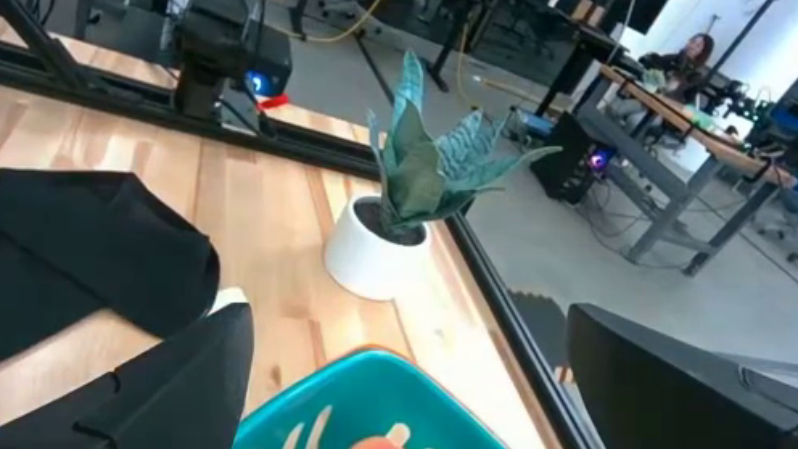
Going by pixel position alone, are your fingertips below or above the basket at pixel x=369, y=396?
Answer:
Above.
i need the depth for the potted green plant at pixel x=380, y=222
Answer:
Approx. 555 mm.
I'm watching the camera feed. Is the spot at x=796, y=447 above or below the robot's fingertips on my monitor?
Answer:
Below.
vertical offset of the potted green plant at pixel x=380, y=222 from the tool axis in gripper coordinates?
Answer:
Down by 127 mm.
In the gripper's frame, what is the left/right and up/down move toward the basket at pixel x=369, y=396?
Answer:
Left by 15 mm, down by 176 mm.
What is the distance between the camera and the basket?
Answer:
Approx. 363 mm.
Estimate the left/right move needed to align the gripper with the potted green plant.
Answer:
Left by 5 mm.
